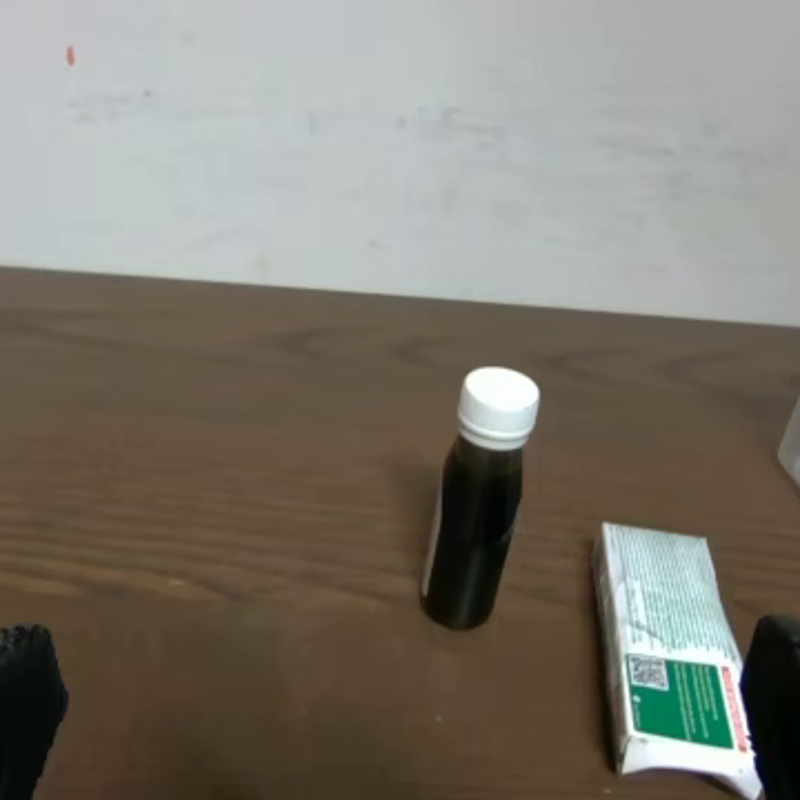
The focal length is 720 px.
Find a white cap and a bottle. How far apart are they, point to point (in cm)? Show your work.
White cap: pixel (501, 390), depth ≈ 27.2 cm
Bottle: pixel (481, 485), depth ≈ 28.1 cm
Gap across the image ≈ 3.7 cm
Depth gap = 28.1 − 27.2 = 0.9 cm
Distance = √(gap across the image² + depth gap²) = √(3.7² + 0.9²) = 3.8 cm
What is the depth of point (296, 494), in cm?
38.3
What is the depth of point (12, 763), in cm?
8.5
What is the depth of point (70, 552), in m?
0.333
